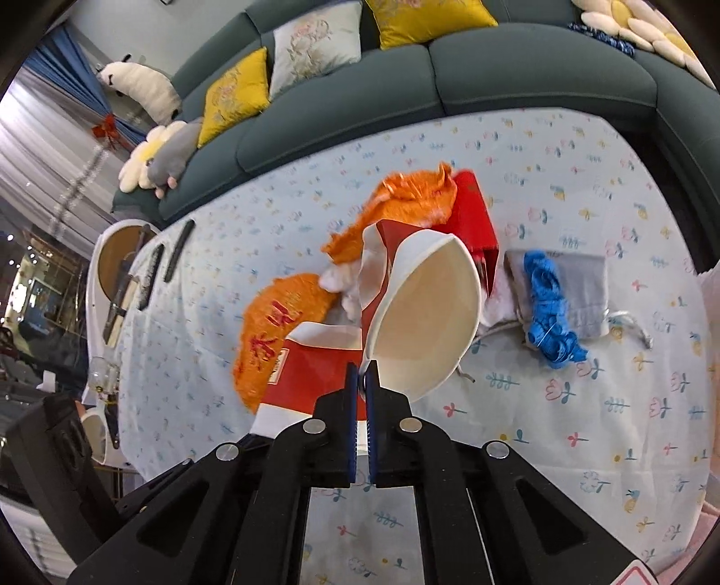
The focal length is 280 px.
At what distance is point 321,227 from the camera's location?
324 mm

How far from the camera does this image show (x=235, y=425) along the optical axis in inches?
10.22

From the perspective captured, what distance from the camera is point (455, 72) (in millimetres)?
494

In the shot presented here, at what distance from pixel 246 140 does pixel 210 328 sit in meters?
0.801

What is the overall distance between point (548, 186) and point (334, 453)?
0.287 meters

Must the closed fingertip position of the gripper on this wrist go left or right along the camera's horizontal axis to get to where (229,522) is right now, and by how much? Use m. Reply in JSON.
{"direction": "left", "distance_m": 0.034}

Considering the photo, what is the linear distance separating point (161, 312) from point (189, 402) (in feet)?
0.808

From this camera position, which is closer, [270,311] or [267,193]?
[270,311]

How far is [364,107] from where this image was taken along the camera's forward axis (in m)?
0.622

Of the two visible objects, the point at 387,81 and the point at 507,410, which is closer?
the point at 507,410

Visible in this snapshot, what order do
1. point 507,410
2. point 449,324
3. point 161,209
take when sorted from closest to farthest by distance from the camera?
point 449,324 < point 507,410 < point 161,209

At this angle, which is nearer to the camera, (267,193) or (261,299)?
(261,299)

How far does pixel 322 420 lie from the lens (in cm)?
8.7

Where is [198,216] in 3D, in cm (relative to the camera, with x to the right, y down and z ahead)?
(-37.7, -19.8, 54.3)

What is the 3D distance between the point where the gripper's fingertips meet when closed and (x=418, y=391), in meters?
0.035

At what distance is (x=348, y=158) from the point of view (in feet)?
1.202

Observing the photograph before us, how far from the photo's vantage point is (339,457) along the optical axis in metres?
0.071

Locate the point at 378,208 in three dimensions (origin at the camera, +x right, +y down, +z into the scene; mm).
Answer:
(11, -64, 182)

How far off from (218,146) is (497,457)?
1265mm

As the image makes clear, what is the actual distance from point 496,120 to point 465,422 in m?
0.354

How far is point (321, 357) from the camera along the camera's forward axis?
0.578 ft

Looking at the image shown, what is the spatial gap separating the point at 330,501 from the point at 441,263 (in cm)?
20.3

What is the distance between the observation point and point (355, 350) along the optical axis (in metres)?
0.178

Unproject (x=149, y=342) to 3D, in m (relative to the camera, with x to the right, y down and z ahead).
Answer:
(-0.422, 0.079, 0.434)

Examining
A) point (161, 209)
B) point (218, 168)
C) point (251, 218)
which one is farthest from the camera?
point (161, 209)

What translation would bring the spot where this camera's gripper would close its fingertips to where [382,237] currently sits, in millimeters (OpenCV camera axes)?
(10, -71, 15)

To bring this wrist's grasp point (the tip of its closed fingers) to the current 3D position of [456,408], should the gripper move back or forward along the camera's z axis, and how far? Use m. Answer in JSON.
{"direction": "forward", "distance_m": 0.053}
